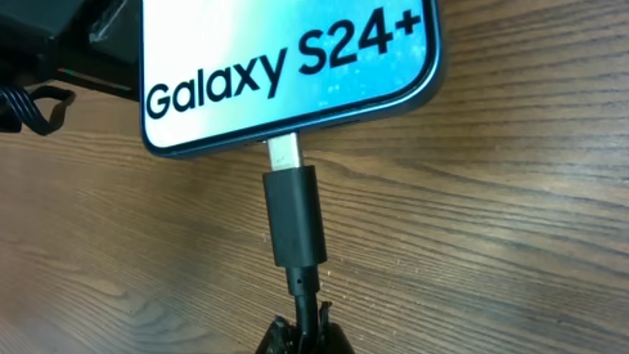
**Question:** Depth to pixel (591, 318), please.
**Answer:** Around 8.1 inches

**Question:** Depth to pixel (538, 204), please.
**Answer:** Around 8.8 inches

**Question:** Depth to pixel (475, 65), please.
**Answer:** Around 9.9 inches

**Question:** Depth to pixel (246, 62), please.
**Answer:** Around 3.6 inches

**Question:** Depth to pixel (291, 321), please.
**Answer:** Around 12.1 inches

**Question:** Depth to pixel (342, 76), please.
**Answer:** Around 3.2 inches

